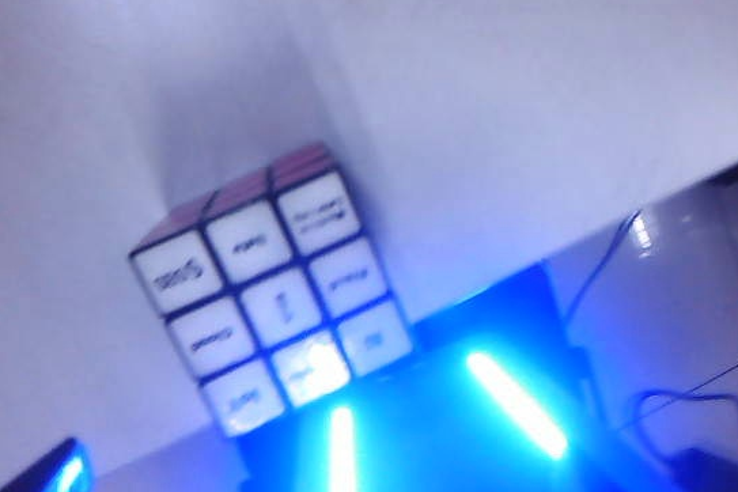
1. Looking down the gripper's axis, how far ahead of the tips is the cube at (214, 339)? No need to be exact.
0.06 metres
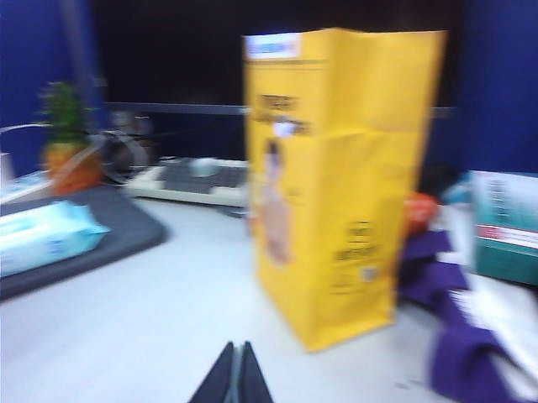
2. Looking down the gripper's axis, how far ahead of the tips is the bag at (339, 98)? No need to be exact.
0.22 metres
